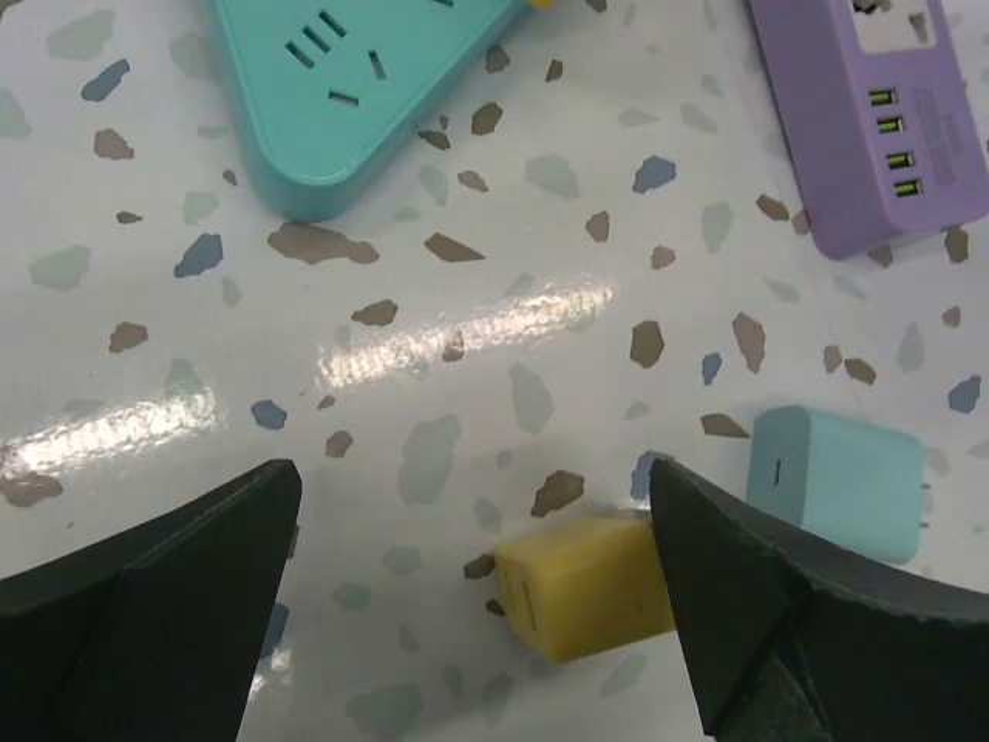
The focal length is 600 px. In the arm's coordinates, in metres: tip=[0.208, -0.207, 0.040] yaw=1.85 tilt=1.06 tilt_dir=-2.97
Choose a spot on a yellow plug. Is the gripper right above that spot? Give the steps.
Yellow plug: at (584, 588)
Spot straight below the gripper: (455, 479)
Gap right in the image ≈ 0.025 m
Gap up in the image ≈ -0.026 m
Image right, in the arm's axes = (cos(yaw), sin(yaw)) = (cos(1.85), sin(1.85)) = (-0.276, 0.961)
Image up, in the arm's axes = (-sin(yaw), cos(yaw)) = (-0.961, -0.276)
Move = gap right × image right + gap up × image up = 0.025 × (-0.276, 0.961) + (-0.026) × (-0.961, -0.276) = (0.018, 0.031) m
Target = tip + move = (0.208, -0.207) + (0.018, 0.031) = (0.226, -0.176) m
Length of the move = √(0.018² + 0.031²) = 0.036 m
Lined up (within 0.02 m)? 0.036 ≥ 0.02, so no
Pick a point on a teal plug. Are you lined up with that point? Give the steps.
Teal plug: at (835, 483)
Spot straight below the gripper: (455, 479)
Gap right in the image ≈ 0.109 m
Gap up in the image ≈ -0.001 m
Image right, in the arm's axes = (cos(yaw), sin(yaw)) = (cos(1.85), sin(1.85)) = (-0.276, 0.961)
Image up, in the arm's axes = (-sin(yaw), cos(yaw)) = (-0.961, -0.276)
Move = gap right × image right + gap up × image up = 0.109 × (-0.276, 0.961) + (-0.001) × (-0.961, -0.276) = (-0.029, 0.105) m
Target = tip + move = (0.208, -0.207) + (-0.029, 0.105) = (0.179, -0.102) m
Length of the move = √((-0.029)² + 0.105²) = 0.109 m
Lined up (within 0.02 m)? 0.109 ≥ 0.02, so no
